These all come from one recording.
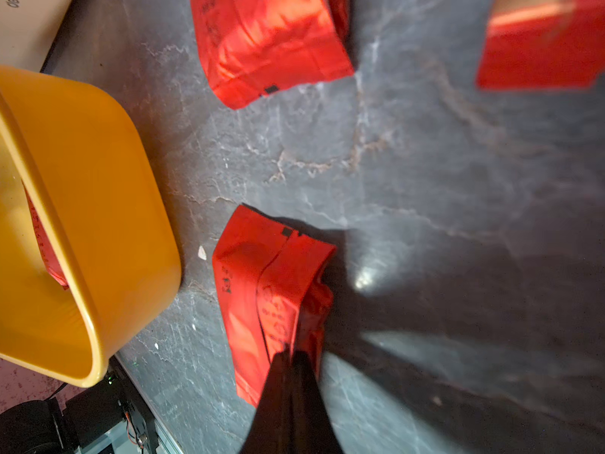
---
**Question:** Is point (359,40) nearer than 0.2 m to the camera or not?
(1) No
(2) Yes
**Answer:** (2) Yes

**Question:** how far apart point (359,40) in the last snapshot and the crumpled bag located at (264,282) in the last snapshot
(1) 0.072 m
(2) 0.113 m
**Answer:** (1) 0.072 m

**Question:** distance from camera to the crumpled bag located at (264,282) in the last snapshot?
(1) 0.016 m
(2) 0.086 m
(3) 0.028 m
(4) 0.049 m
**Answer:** (2) 0.086 m

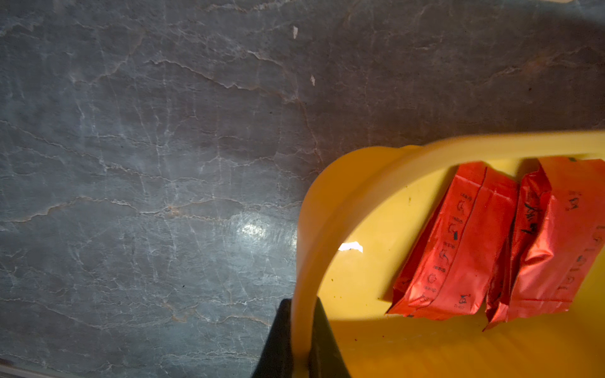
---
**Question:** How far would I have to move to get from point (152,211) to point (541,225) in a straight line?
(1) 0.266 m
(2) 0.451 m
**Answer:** (1) 0.266 m

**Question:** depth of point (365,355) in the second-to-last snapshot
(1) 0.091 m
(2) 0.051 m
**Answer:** (1) 0.091 m

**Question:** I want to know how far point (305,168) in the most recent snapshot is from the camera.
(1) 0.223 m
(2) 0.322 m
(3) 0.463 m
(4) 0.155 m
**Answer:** (4) 0.155 m

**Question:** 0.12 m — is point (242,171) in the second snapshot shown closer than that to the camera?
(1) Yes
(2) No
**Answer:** (2) No

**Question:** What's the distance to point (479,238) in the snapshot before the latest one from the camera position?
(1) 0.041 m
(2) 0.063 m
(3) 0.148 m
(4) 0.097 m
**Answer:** (2) 0.063 m

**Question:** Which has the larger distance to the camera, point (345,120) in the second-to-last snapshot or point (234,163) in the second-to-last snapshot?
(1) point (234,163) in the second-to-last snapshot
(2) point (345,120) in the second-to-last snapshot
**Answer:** (1) point (234,163) in the second-to-last snapshot

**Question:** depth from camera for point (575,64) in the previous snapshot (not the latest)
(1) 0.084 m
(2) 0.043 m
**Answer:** (2) 0.043 m

